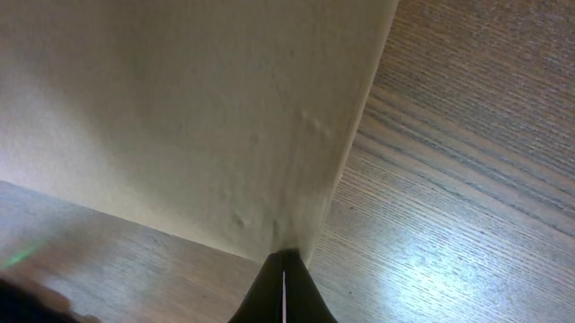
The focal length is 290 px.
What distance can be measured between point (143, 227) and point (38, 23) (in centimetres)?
16.1

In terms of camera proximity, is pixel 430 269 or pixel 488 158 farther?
pixel 430 269

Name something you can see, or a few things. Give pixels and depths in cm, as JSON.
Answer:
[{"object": "box", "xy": [181, 117], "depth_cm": 18.7}]

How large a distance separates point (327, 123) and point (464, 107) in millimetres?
74

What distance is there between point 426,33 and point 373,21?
2.8 cm

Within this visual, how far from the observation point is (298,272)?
0.08 m

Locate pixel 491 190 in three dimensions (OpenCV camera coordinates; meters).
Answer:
(0.120, 0.017, 0.168)

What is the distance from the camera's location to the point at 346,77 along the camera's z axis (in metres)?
0.16

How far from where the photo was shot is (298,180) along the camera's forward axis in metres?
0.19

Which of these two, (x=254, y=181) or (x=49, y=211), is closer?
(x=254, y=181)

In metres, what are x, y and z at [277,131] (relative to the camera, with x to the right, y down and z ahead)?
(-0.005, -0.018, 0.177)

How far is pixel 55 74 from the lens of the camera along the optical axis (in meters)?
0.20

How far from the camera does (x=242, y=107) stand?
176 mm

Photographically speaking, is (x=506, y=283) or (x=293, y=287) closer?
(x=293, y=287)

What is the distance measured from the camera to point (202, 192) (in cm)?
20.5

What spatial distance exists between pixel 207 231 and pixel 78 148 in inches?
4.60

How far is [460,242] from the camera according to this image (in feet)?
0.60

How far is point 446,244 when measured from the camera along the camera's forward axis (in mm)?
186
